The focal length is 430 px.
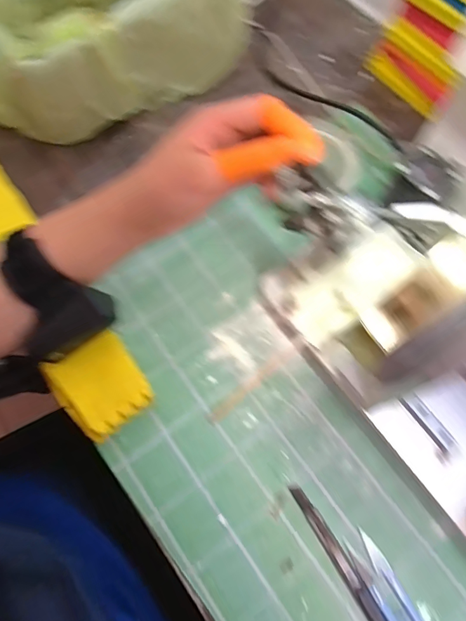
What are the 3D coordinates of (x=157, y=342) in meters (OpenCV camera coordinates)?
(-0.069, 0.029, 0.396)

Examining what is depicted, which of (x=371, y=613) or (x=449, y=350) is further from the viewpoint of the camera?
(x=371, y=613)

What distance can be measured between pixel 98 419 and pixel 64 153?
0.980ft

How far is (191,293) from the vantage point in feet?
1.373

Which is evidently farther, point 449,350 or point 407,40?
point 407,40

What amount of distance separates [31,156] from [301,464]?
0.417 m

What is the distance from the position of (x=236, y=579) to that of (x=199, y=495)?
6.5 centimetres

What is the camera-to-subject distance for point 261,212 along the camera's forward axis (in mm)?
441

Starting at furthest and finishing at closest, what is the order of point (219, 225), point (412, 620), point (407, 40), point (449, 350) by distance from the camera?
point (407, 40), point (219, 225), point (412, 620), point (449, 350)

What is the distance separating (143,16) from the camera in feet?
1.378

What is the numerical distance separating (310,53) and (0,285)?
480 mm

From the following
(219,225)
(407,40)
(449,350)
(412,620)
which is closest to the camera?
(449,350)

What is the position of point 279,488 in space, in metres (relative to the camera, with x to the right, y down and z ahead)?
(0.038, 0.144, 0.357)

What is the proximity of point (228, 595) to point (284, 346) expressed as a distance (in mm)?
192

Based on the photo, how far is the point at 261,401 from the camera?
0.379m

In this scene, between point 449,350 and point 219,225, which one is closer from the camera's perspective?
point 449,350

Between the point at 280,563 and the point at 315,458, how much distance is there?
0.082 metres

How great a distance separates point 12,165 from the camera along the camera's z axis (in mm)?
463

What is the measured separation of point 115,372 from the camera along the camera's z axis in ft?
1.151

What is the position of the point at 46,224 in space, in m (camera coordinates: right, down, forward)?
(-0.140, -0.065, 0.325)

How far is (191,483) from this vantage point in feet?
1.168

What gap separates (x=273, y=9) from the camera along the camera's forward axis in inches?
22.57

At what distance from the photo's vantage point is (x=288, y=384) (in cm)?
38.5
